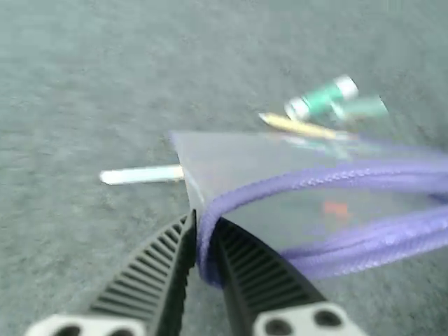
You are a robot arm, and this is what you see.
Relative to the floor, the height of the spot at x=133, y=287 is seven inches.
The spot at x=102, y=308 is seven inches above the floor.
